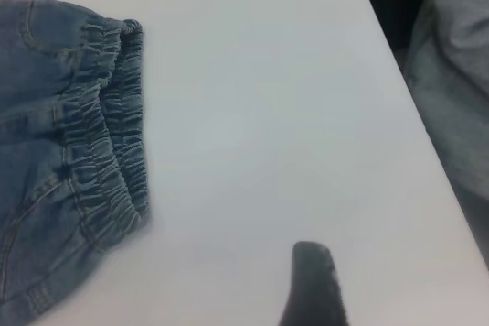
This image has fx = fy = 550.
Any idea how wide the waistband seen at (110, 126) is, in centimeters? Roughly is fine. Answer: The waistband seen at (110, 126) has a width of 7 cm.
